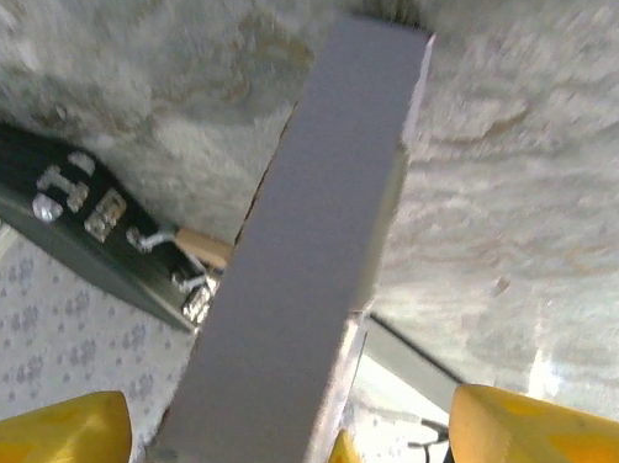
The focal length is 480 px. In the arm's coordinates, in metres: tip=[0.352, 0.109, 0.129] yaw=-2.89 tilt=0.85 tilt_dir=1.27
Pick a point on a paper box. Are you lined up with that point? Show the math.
Paper box: pixel (302, 291)
Spot straight below the gripper: (494, 32)
Gap right in the image: about -0.012 m
Gap up in the image: about -0.014 m
Image right, in the arm's axes = (cos(yaw), sin(yaw)) = (cos(-2.89), sin(-2.89)) = (-0.969, -0.249)
Image up, in the arm's axes = (-sin(yaw), cos(yaw)) = (0.249, -0.969)
Move = gap right * image right + gap up * image up = -0.012 * (-0.969, -0.249) + (-0.014) * (0.249, -0.969) = (0.008, 0.017) m
Target = tip + move = (0.352, 0.109) + (0.008, 0.017) = (0.360, 0.126) m
Length of the move = sqrt(0.008^2 + 0.017^2) = 0.019 m
Lined up (within 0.02 m)? 0.019 < 0.02, so yes
